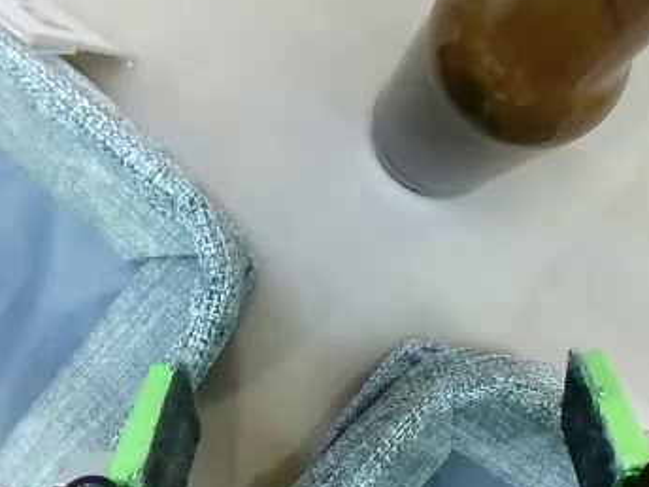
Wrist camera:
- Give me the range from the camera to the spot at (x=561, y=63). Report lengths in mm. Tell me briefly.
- Close to 144 millimeters.
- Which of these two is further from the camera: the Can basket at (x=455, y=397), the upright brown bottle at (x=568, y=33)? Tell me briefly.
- The Can basket is the more distant one.
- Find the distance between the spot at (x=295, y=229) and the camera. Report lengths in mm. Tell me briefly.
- Roughly 262 millimeters from the viewpoint.
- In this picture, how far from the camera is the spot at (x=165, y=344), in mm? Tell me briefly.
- Roughly 232 millimeters.
